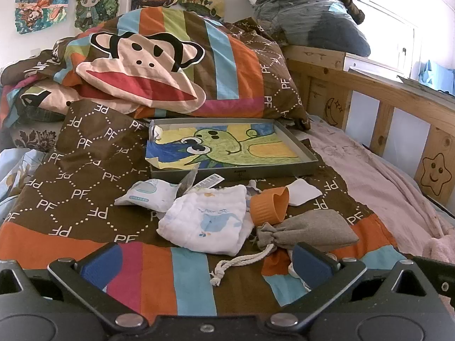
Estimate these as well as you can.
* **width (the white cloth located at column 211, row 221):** 14.2 centimeters
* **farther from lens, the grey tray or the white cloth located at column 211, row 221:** The grey tray
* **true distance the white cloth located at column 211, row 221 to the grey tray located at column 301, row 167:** 27.8 centimeters
